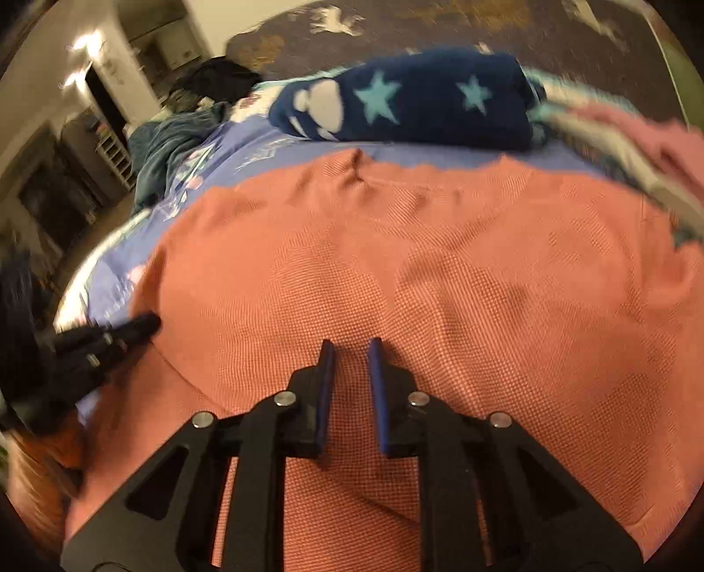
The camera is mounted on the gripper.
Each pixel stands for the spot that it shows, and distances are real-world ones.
The point at 559,165 and the point at 277,333 are 234 mm apart.
The point at 559,165 sits 155 mm from the camera.
The range from the camera to the point at 153,192 is 636 mm.
